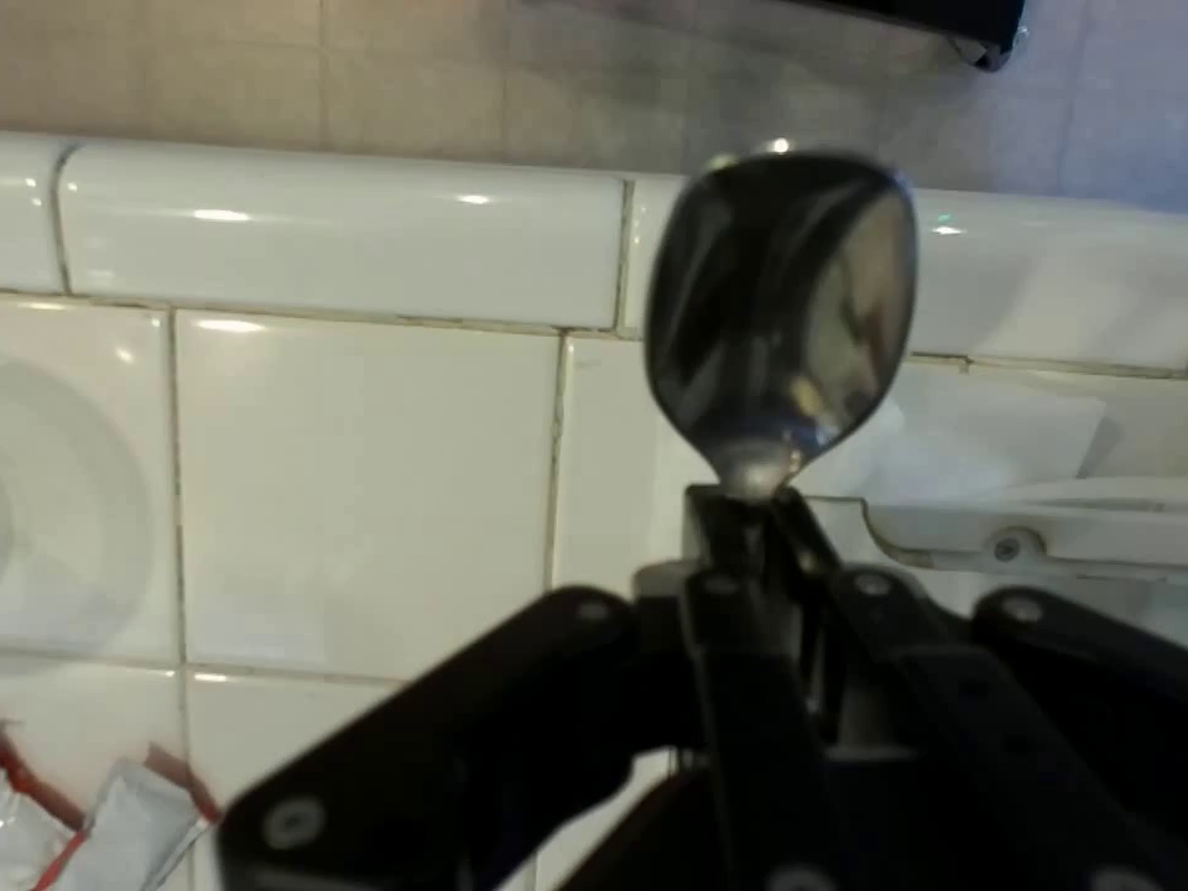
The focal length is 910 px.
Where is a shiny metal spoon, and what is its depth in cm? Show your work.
Position in the image: (782, 292)
Edges: (744, 500), (809, 153)
Size in pixels = sqrt((809 - 744)^2 + (500 - 153)^2) = 353 px
True size ≈ 6.1 cm
Depth = focal length * true size / size in pixels = 910 * 6.1 / 353 = 15.7 cm
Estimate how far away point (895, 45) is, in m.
1.09
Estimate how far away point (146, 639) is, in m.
0.28
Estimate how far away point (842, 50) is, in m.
1.10
